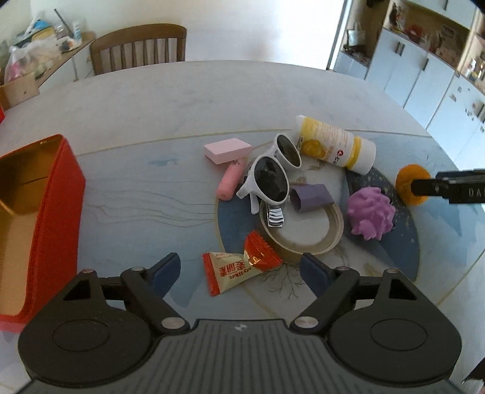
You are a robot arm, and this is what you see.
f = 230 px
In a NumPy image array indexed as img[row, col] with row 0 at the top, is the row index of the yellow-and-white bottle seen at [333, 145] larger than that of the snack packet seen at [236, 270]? No
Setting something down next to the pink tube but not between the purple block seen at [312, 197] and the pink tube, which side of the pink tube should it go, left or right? Left
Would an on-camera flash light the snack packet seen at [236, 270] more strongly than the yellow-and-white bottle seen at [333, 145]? Yes
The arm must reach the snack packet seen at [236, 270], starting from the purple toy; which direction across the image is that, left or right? Left
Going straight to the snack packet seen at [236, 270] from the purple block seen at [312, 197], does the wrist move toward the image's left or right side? Left
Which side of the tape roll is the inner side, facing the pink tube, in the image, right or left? Left
